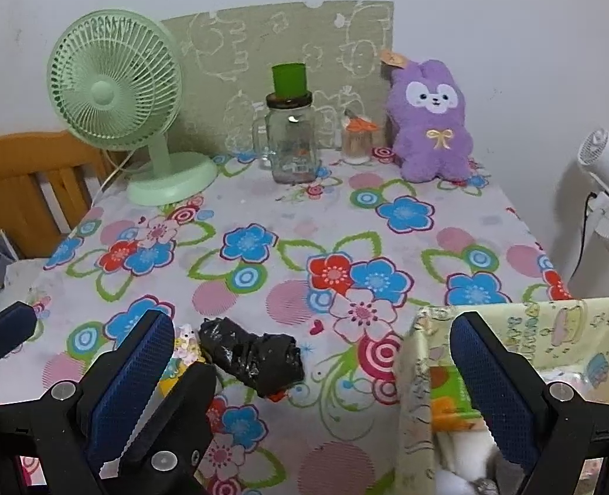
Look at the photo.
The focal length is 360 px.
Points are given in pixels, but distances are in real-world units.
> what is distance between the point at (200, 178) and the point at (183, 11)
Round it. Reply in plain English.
The direct distance between the point at (200, 178) and the point at (183, 11) works out to 31 cm.
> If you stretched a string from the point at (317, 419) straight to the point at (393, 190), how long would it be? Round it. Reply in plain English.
The segment joining the point at (317, 419) and the point at (393, 190) has a length of 37 cm.
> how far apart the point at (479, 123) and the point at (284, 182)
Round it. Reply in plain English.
A straight line from the point at (479, 123) to the point at (284, 182) would be 41 cm long.
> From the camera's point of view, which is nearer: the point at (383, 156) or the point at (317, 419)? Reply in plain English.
Checking the point at (383, 156) against the point at (317, 419), the one with less depth is the point at (317, 419).
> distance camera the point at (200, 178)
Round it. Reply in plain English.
From the lens, the point at (200, 178) is about 59 cm away.
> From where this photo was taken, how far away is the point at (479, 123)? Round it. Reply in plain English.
Seen from the camera, the point at (479, 123) lies at a depth of 63 cm.
